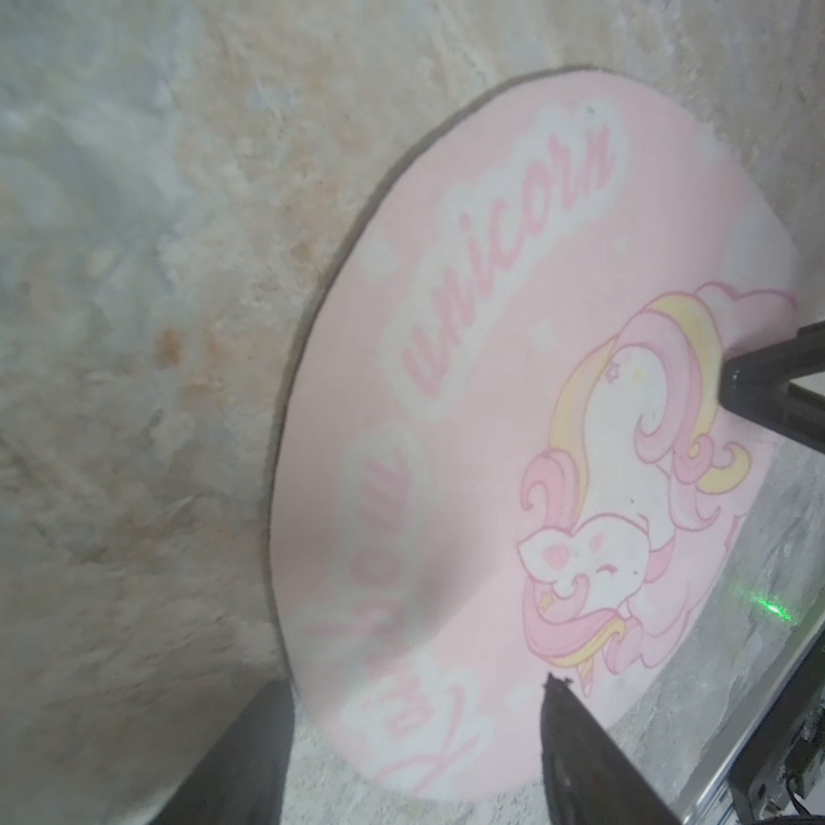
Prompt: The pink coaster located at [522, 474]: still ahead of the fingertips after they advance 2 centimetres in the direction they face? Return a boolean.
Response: True

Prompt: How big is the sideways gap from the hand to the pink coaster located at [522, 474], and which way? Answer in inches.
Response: Right: 0.9 inches

